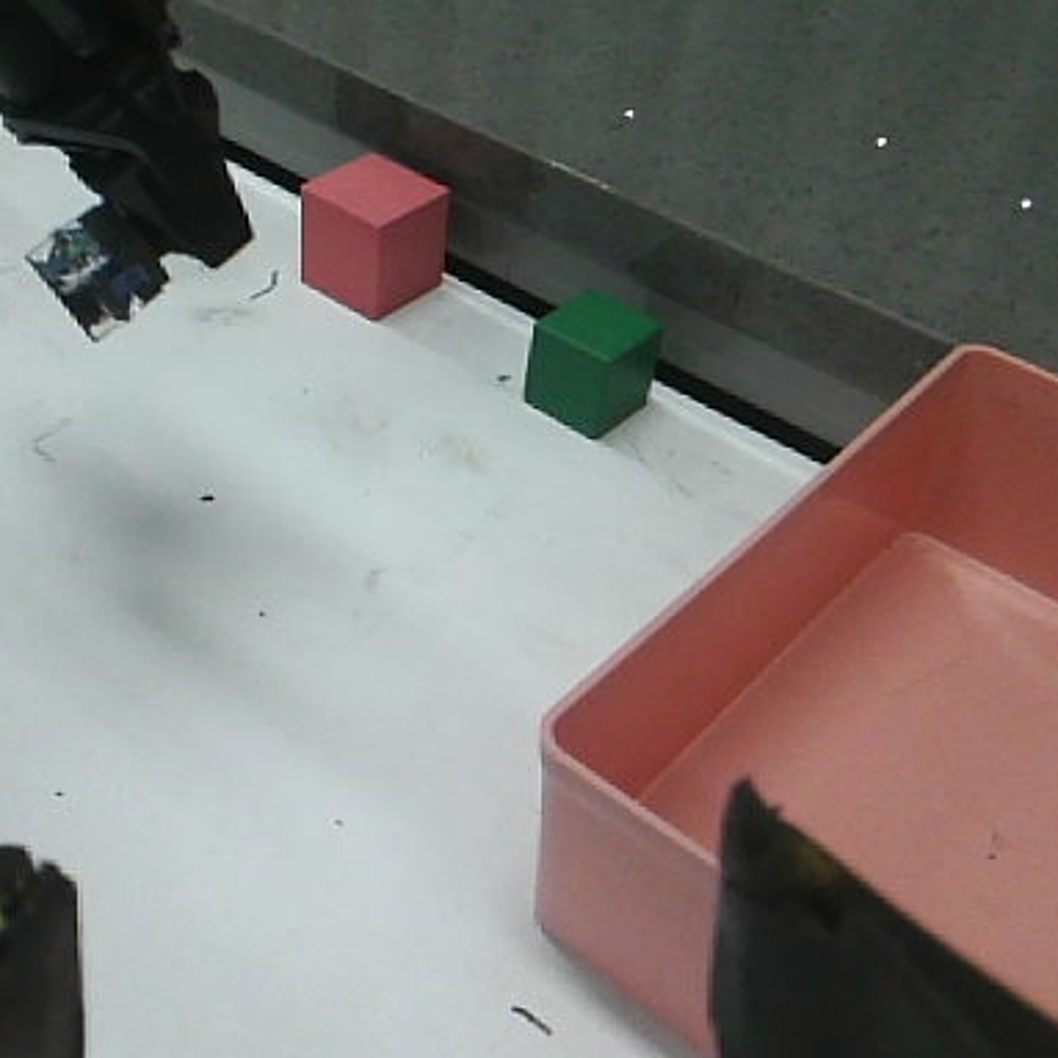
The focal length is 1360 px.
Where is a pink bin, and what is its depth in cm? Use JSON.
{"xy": [973, 661], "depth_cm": 58.7}
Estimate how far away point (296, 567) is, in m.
0.62
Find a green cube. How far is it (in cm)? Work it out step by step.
Pixel: (595, 346)
Opposite edges: (561, 422), (620, 303)
Apparent size = sqrt((620 - 561)^2 + (422 - 303)^2) = 133 px
True size: about 6.6 cm
Distance from the camera = focal length * true size / apparent size = 1360 * 6.6 / 133 = 67.5 cm
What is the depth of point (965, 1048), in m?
0.08
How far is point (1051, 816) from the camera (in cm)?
53.0
